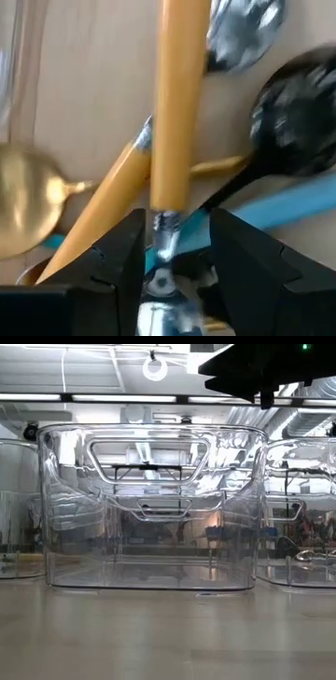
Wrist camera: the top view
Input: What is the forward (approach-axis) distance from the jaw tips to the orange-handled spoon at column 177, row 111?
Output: 1.7 centimeters
